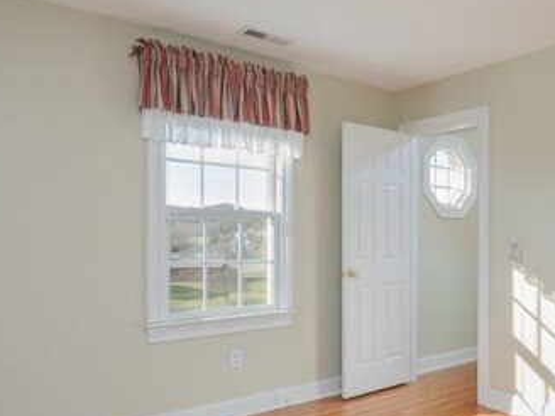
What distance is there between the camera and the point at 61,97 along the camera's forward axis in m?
3.17

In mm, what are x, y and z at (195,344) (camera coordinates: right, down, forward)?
(-510, 887, 3489)

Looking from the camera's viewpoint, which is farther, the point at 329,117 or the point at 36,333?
the point at 329,117

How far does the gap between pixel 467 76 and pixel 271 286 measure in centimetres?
217

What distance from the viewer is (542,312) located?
3.25 m

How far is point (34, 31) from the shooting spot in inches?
122

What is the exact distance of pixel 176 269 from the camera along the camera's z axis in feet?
11.4

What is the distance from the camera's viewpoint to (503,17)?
9.62 feet

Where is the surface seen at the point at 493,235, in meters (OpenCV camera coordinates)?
(1.57, 0.20, 3.63)

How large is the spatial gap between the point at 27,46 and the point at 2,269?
119 centimetres

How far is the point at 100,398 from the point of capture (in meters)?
3.18

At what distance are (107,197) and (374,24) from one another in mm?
1875

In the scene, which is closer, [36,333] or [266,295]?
[36,333]

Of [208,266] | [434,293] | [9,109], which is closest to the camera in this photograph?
[9,109]

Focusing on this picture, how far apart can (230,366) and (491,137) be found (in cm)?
245

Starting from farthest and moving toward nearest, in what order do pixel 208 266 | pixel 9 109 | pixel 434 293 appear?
pixel 434 293
pixel 208 266
pixel 9 109

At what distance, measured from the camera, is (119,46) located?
3.34 m

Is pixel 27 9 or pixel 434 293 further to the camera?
pixel 434 293

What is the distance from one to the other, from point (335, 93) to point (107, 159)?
183 centimetres

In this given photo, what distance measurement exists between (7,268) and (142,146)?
99cm

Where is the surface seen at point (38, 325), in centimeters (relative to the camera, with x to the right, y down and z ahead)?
(-126, 64, 304)

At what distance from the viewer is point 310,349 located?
3.98 m

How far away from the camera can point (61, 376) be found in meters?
3.08
